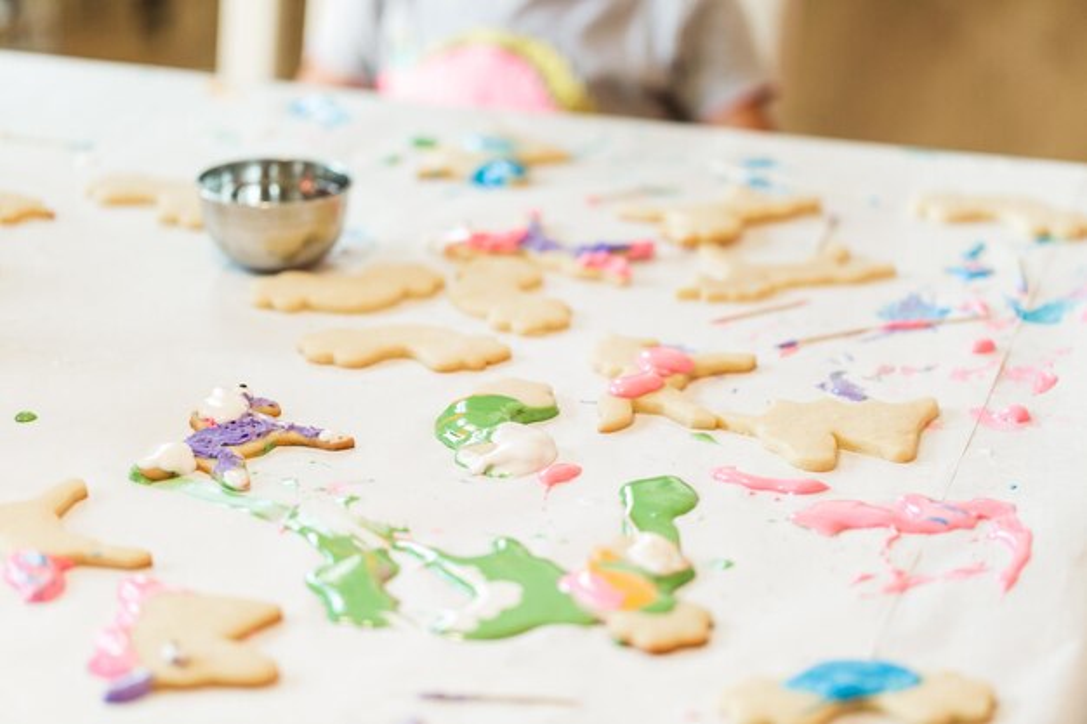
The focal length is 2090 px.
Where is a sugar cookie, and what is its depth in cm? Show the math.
Position in the image: (837, 429)
Endpoints: (721, 426), (938, 415)
Size in the image = sqrt((938 - 721)^2 + (426 - 415)^2) = 217 px
Real size: about 9.4 cm
Depth = focal length * real size / size in the image = 2090 * 9.4 / 217 = 90.5 cm
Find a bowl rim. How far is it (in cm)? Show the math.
Position in the image: (273, 160)
Endpoints: (197, 184), (351, 179)
Size in the image = sqrt((351 - 197)^2 + (184 - 179)^2) = 154 px
Real size: about 7.8 cm
Depth = focal length * real size / size in the image = 2090 * 7.8 / 154 = 105.9 cm
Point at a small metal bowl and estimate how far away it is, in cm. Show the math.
Position in the image: (275, 210)
Endpoints: (204, 209), (342, 212)
Size in the image = sqrt((342 - 204)^2 + (212 - 209)^2) = 138 px
Real size: about 7.1 cm
Depth = focal length * real size / size in the image = 2090 * 7.1 / 138 = 107.5 cm
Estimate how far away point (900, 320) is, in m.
1.050
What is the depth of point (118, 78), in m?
1.412
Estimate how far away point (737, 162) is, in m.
1.330
